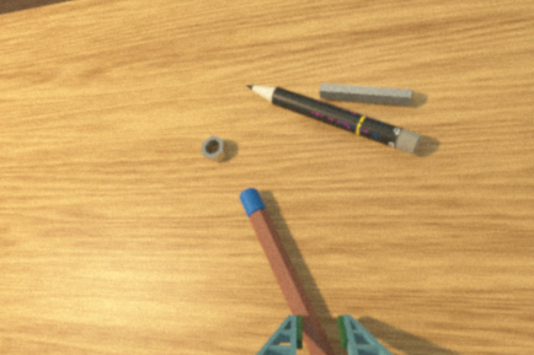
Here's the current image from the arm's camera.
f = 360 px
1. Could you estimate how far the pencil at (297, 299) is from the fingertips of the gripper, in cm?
1.4 centimeters
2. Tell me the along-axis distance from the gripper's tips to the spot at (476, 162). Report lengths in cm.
2.8 centimeters
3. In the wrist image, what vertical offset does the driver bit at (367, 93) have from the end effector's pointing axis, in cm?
9.9 centimeters up
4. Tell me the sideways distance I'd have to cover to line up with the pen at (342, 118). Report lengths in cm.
1.3 centimeters right
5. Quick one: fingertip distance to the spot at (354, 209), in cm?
5.6 centimeters
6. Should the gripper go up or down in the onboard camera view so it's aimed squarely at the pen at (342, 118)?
up
